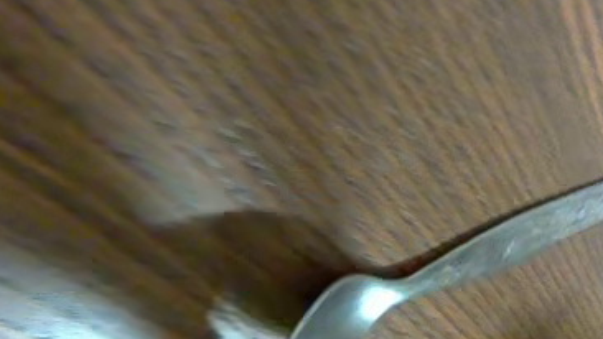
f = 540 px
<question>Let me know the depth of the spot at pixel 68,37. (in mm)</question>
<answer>62 millimetres</answer>
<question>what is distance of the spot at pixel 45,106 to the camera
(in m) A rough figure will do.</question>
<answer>0.06 metres</answer>
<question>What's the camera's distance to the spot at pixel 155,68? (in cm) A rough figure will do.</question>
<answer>7 centimetres</answer>
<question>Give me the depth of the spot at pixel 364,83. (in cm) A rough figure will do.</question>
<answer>8 centimetres</answer>
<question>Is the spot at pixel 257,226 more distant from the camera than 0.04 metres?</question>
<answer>yes</answer>
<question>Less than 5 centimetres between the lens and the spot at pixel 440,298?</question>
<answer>no</answer>
